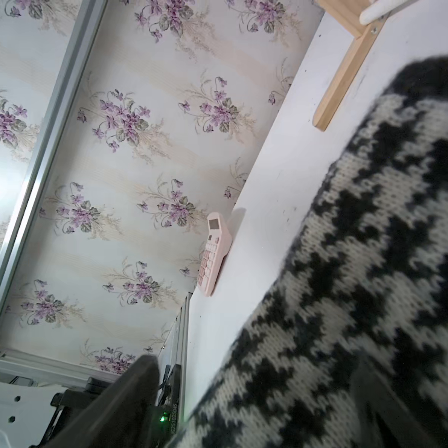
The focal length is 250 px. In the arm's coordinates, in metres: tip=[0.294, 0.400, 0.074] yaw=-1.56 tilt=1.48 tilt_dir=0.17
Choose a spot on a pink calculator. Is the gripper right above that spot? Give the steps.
Pink calculator: at (214, 253)
Where the gripper would land: (388, 411)
Offset right in the picture ≈ -0.220 m
Offset up in the picture ≈ 0.290 m
Picture right, in the arm's axes = (cos(yaw), sin(yaw)) = (cos(-1.56), sin(-1.56)) = (0.011, -1.000)
Picture up, in the arm's axes = (-sin(yaw), cos(yaw)) = (1.000, 0.011)
Move = offset right · picture right + offset up · picture up = -0.220 · (0.011, -1.000) + 0.290 · (1.000, 0.011) = (0.288, 0.223) m
New position = tip + move = (0.294, 0.400) + (0.288, 0.223) = (0.582, 0.623) m
Distance to move = √(0.288² + 0.223²) = 0.364 m
Lined up (within 0.02 m)? 0.364 ≥ 0.02, so no
